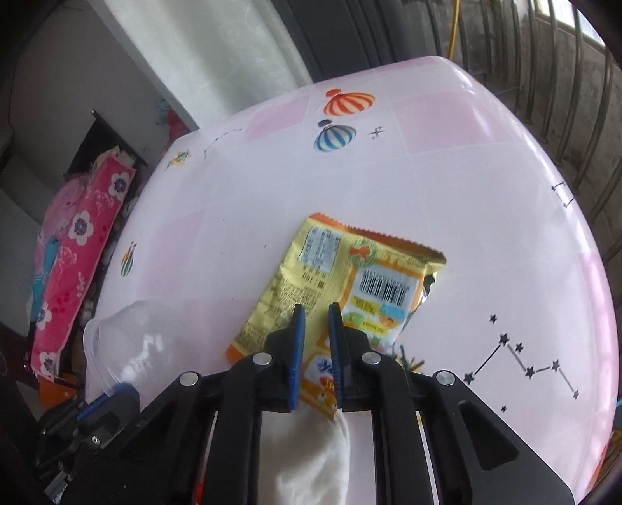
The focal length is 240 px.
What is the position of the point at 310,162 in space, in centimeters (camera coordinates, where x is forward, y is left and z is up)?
(21.7, 0.8, 9.0)

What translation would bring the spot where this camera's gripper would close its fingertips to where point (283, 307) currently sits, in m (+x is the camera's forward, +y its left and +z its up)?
(0.014, 0.022, 0.005)

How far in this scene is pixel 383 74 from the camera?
27.3cm

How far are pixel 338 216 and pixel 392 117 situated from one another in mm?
136

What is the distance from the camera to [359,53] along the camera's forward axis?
51.7 cm

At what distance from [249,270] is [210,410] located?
0.412 feet

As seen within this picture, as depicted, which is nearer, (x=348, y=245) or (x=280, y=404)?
(x=280, y=404)

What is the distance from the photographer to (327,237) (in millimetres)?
151

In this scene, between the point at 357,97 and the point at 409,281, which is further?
the point at 357,97

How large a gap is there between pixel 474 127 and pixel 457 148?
44 millimetres

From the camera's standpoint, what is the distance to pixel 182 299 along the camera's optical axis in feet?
0.637

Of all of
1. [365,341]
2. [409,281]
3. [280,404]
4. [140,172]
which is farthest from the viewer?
[140,172]

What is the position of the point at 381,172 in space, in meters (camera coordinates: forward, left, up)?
(0.180, -0.051, 0.068)

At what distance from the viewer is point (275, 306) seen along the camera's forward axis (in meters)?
0.146

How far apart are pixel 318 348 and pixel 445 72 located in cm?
38.2

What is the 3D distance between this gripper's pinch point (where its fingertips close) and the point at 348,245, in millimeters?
48

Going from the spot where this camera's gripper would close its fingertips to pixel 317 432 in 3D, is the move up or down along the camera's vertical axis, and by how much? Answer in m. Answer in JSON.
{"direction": "down", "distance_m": 0.055}

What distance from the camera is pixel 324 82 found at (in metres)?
0.320

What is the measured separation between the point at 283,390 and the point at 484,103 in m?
0.315

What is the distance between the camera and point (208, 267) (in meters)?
0.199

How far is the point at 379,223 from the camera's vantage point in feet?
0.520

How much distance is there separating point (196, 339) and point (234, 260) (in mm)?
75

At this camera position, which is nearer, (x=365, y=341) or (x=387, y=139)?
(x=365, y=341)

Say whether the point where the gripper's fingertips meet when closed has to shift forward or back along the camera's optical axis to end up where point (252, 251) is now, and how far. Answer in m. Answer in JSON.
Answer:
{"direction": "forward", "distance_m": 0.059}

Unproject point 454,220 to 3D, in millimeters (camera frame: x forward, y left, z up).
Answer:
(138, -90, 24)

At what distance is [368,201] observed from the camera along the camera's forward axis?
171 mm

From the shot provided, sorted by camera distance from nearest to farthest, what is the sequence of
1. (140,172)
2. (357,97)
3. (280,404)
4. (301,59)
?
(280,404)
(357,97)
(301,59)
(140,172)
